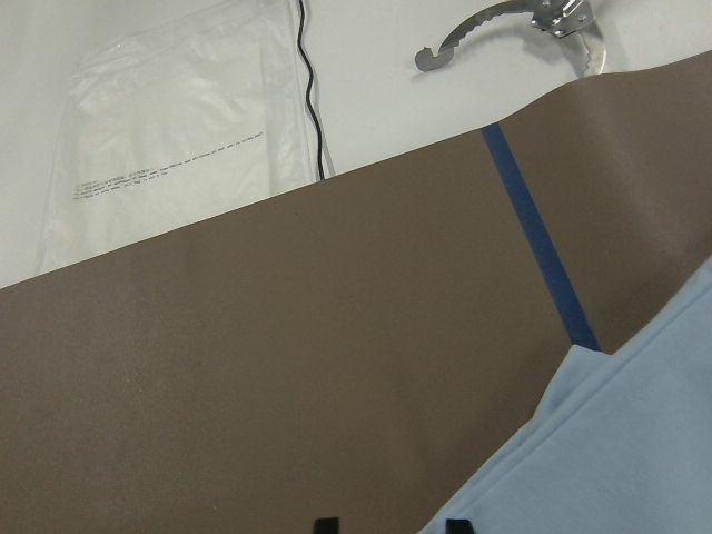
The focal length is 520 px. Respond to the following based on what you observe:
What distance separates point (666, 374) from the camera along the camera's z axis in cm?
20.5

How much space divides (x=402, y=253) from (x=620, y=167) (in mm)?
119

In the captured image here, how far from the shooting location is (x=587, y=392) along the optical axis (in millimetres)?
207

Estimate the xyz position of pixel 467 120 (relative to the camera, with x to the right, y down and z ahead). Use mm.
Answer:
(94, -127, 438)

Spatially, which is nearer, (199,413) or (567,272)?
(567,272)

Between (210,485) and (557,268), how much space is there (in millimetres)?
198

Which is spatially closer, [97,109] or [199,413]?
[199,413]

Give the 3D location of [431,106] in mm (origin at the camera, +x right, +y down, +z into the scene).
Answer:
(65, -144, 455)

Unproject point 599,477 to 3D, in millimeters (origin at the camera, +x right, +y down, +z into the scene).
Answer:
(94, 81, 201)

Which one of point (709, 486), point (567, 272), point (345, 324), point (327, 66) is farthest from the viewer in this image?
point (327, 66)

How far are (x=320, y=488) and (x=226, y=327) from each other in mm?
102

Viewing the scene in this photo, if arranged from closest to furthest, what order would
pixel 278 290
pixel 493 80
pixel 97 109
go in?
pixel 278 290, pixel 493 80, pixel 97 109

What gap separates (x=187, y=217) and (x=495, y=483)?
1.171ft

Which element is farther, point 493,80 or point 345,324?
point 493,80

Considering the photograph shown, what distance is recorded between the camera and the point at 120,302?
0.315 m

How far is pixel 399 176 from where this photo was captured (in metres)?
0.300

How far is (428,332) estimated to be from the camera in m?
0.254

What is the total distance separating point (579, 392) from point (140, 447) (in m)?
0.215

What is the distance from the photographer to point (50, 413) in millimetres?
293

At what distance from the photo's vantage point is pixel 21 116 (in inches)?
23.77

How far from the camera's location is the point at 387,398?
0.806ft

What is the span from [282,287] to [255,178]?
205mm

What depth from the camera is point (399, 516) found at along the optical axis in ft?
0.727
